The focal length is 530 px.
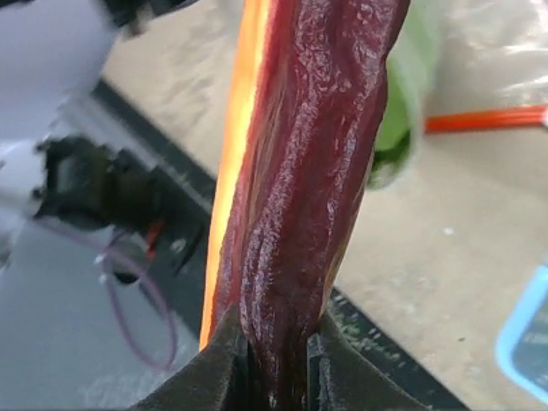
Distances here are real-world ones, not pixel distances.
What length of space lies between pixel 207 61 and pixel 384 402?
610 millimetres

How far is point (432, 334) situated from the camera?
1.333 feet

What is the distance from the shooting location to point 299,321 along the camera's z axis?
0.11m

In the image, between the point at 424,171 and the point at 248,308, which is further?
the point at 424,171

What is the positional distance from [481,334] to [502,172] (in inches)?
4.83

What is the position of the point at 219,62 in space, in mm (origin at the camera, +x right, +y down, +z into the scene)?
(-62, -164, 632)

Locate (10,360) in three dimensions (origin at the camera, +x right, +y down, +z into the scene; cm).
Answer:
(-40.8, 23.9, 80.5)

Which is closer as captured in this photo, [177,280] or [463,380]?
[463,380]

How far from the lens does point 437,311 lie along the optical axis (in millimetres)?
408

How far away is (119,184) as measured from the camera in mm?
588

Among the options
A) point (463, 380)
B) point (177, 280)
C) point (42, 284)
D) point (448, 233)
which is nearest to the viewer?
point (463, 380)

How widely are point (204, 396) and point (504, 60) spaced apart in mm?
411

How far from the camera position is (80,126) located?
31.56 inches

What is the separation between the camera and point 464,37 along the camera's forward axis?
0.44 meters

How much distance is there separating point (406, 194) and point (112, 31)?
1.859 feet

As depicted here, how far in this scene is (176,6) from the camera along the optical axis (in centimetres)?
27.9

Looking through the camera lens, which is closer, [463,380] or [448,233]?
[463,380]

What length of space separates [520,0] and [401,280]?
0.24 metres

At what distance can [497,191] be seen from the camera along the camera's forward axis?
398 mm

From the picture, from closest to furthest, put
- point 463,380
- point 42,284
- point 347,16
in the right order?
point 347,16, point 463,380, point 42,284

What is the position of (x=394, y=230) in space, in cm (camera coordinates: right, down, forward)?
(10.1, 2.1, 44.6)

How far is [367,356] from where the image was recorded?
0.44 meters

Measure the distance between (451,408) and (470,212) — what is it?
150 mm
